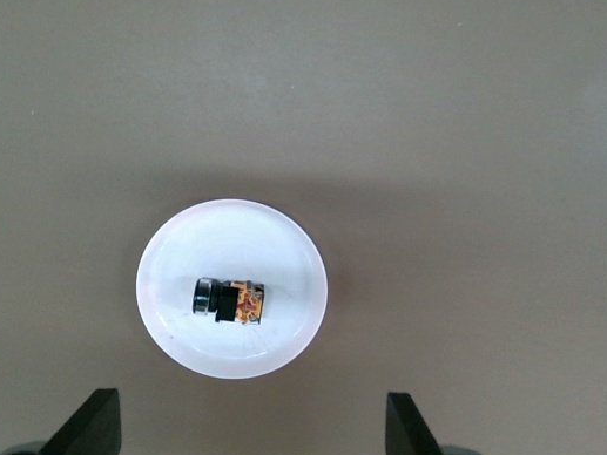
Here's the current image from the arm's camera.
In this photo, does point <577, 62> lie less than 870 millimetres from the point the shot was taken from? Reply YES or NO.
YES
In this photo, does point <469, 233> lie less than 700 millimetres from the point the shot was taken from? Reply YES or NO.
YES
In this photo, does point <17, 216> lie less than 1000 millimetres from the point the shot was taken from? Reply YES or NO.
YES
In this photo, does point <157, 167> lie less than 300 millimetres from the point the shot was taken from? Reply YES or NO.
NO
